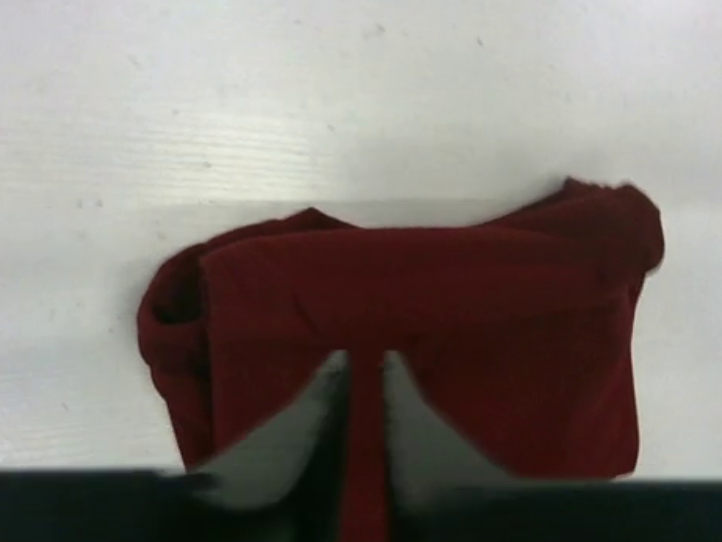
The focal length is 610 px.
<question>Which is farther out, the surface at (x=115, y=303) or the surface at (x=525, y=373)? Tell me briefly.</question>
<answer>I'd go with the surface at (x=525, y=373).</answer>
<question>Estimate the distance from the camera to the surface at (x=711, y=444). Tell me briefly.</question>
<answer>Somewhere near 420 mm.</answer>
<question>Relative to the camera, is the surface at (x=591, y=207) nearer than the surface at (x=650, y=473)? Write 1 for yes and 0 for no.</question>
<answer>1</answer>
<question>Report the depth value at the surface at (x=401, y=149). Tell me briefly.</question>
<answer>326 mm from the camera.</answer>
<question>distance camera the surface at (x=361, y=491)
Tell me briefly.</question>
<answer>311 mm, roughly.</answer>
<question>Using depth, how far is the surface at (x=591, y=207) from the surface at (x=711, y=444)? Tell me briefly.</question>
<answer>About 224 mm apart.</answer>
